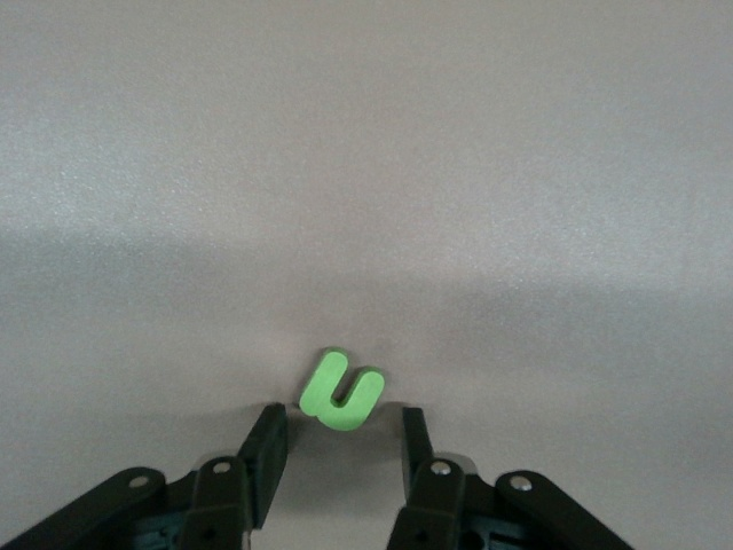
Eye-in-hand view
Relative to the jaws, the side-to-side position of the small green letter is 0.3 cm to the right.
